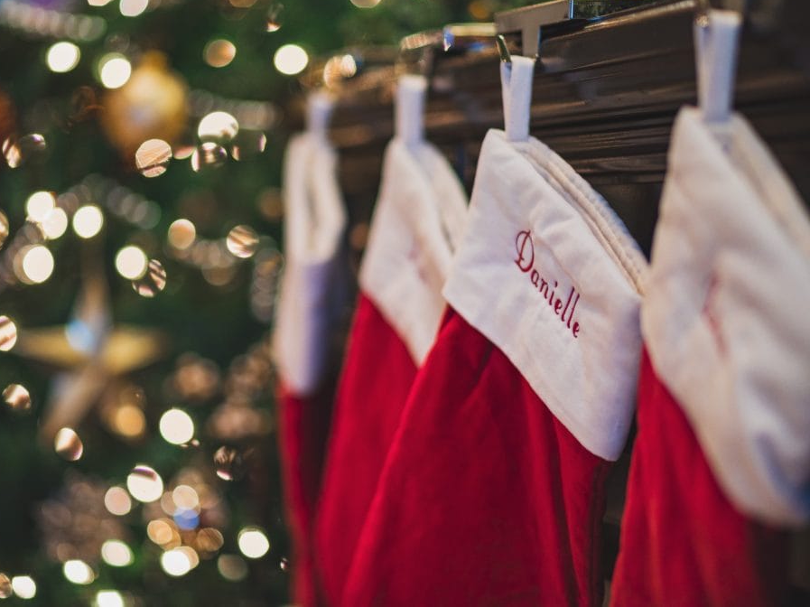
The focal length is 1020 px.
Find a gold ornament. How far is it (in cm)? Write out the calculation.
Pixel: (88, 355)
Edges: (40, 431), (108, 291)
Apparent size = √((108 - 40)² + (431 - 291)²) = 156 px
Real size ≈ 13.0 cm
Distance = focal length · real size / apparent size = 1020 · 13.0 / 156 = 85.0 cm
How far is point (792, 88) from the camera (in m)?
0.38
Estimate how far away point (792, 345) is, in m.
0.35
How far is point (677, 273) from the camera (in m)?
0.38
